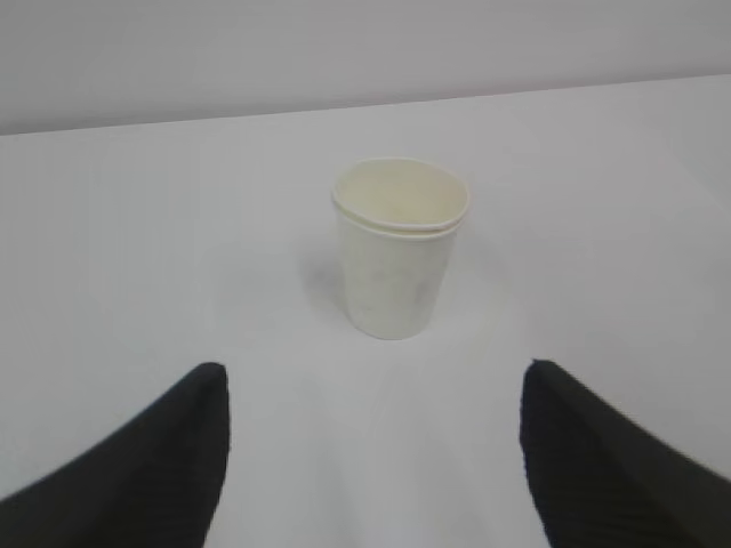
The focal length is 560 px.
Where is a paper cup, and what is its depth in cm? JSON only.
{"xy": [400, 206], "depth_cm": 33.6}
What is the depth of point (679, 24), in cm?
65.1
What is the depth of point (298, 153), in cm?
50.3
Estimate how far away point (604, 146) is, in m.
0.531
